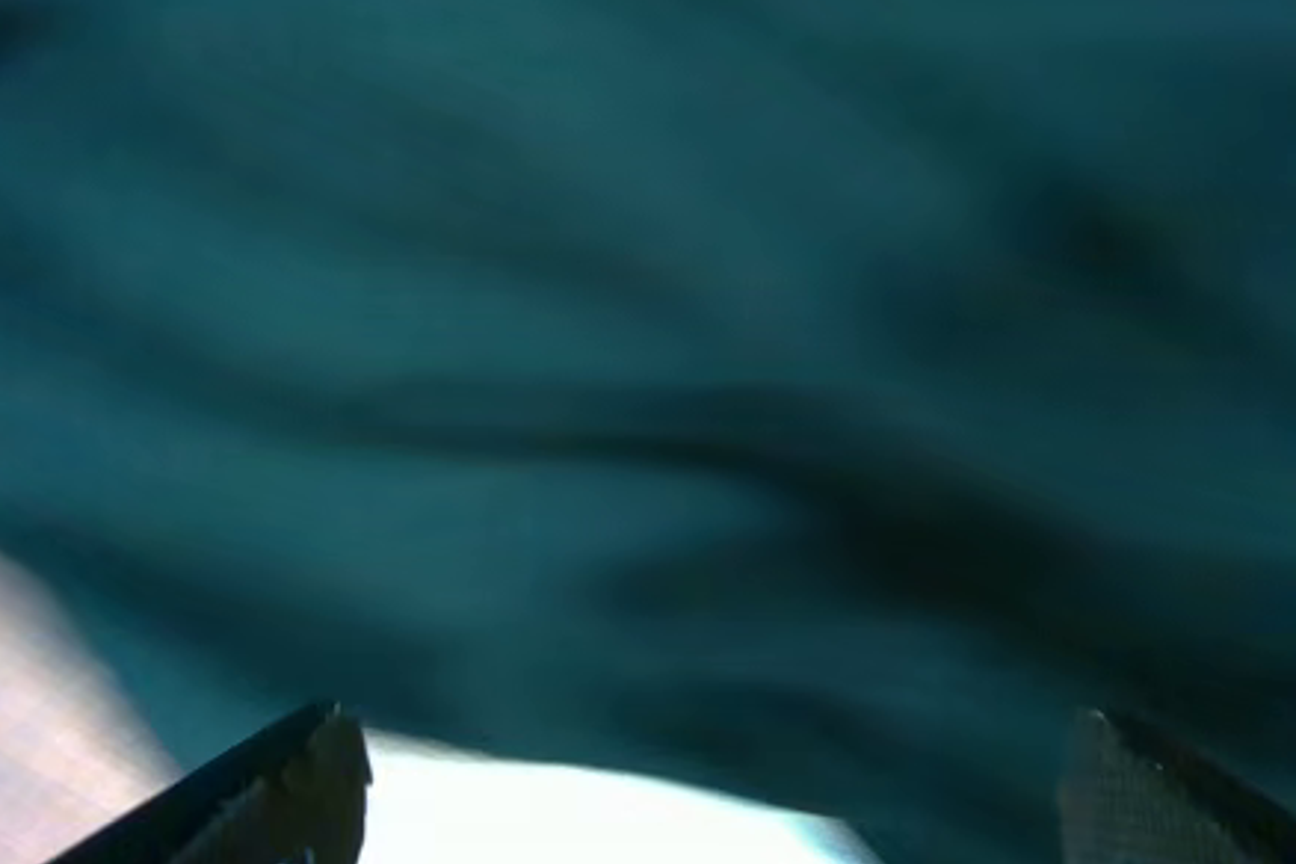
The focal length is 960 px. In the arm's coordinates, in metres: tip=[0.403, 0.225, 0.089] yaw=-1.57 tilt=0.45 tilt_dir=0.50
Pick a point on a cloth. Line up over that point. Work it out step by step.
Cloth: pixel (708, 332)
Spot straight below the gripper: (819, 571)
Gap right in the picture: about -0.022 m
Gap up in the picture: about 0.045 m
Picture right, in the arm's axes = (cos(yaw), sin(yaw)) = (cos(-1.57), sin(-1.57)) = (0.001, -1.000)
Picture up, in the arm's axes = (-sin(yaw), cos(yaw)) = (1.000, 0.001)
Move = gap right * picture right + gap up * picture up = -0.022 * (0.001, -1.000) + 0.045 * (1.000, 0.001) = (0.045, 0.022) m
Target = tip + move = (0.403, 0.225) + (0.045, 0.022) = (0.448, 0.247) m
Distance to move = sqrt(0.045^2 + 0.022^2) = 0.050 m
Lined up before moving (within 0.02 m)? 0.050 >= 0.02, so no
